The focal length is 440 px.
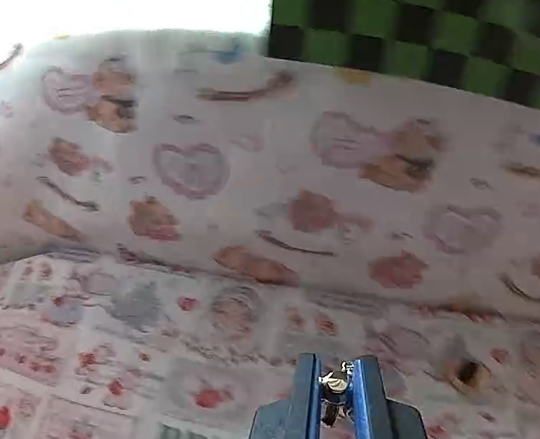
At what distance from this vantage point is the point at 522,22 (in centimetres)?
10.8

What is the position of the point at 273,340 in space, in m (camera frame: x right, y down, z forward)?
(0.001, 0.060, 0.213)

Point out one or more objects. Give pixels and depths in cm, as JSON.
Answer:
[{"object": "printed cloth", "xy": [62, 420], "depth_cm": 17.6}, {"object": "small silver charm", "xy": [333, 386], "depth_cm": 11.3}, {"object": "dark stone", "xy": [467, 372], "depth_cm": 20.0}]

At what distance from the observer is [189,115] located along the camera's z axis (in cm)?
18.2

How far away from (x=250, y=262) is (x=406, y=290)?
87mm

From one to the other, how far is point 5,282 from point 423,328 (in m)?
0.261

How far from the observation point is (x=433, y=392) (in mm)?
193

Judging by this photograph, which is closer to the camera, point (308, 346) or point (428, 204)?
point (428, 204)

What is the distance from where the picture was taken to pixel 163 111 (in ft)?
0.603

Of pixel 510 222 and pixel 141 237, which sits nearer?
pixel 510 222

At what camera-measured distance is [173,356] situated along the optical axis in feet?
0.673

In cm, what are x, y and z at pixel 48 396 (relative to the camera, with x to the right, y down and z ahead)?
(-11.3, 8.4, 18.6)

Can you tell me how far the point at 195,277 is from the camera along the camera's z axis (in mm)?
244

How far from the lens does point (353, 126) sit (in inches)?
6.69

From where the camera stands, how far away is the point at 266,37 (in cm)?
13.3

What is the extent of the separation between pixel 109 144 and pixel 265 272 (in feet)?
0.349

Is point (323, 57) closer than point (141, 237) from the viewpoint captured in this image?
Yes

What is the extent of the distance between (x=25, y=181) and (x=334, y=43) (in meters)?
0.192
